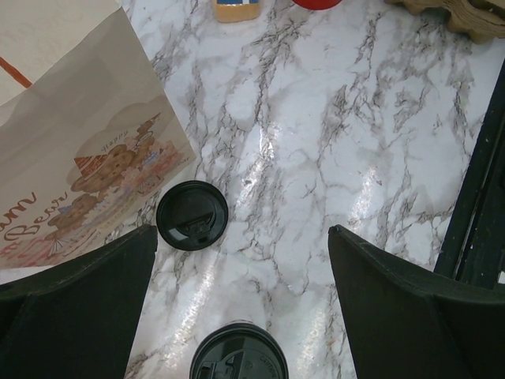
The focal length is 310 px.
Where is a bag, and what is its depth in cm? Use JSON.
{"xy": [93, 138], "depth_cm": 22.5}
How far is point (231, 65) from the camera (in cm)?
46.0
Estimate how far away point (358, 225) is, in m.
0.417
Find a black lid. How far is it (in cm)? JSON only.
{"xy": [192, 215], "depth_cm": 40.7}
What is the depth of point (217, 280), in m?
0.398
